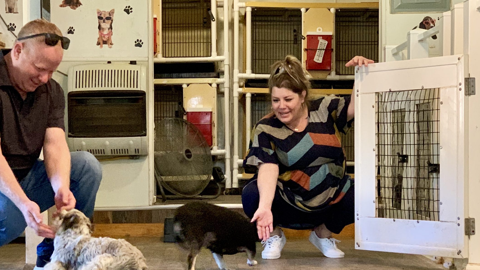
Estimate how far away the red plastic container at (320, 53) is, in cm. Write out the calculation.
Edges: (318, 31), (318, 70)
Physical span ≈ 34.7 cm
Span in the image = 70 - 31 = 39 px
Focal length ≈ 640 px
Distance = focal length · physical span / span in the image = 640 · 34.7 / 39 = 569.4 cm
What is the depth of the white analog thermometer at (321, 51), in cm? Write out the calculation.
Edges: (321, 36), (315, 62)
Physical span ≈ 23.3 cm
Span in the image = √((321 - 315)² + (62 - 36)²) = 27 px
Distance = focal length · physical span / span in the image = 640 · 23.3 / 27 = 552.3 cm
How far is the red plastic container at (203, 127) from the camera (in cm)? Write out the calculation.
Edges: (210, 111), (210, 146)
Physical span ≈ 31.4 cm
Span in the image = 146 - 111 = 35 px
Distance = focal length · physical span / span in the image = 640 · 31.4 / 35 = 574.2 cm
